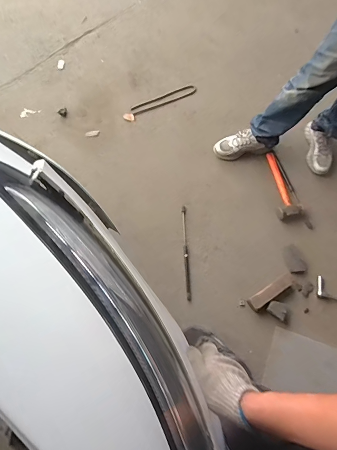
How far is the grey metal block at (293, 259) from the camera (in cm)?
131.0
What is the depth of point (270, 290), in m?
1.24
